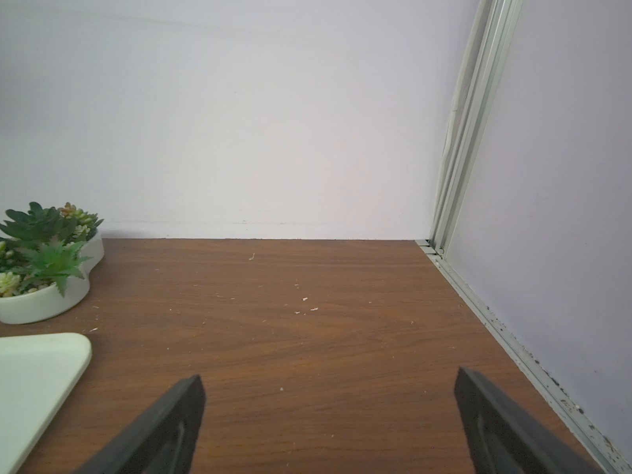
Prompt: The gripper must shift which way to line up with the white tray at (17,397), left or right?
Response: left

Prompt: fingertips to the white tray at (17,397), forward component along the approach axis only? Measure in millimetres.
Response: 77

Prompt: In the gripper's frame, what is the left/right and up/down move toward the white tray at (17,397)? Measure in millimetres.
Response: 253 left, then 119 down

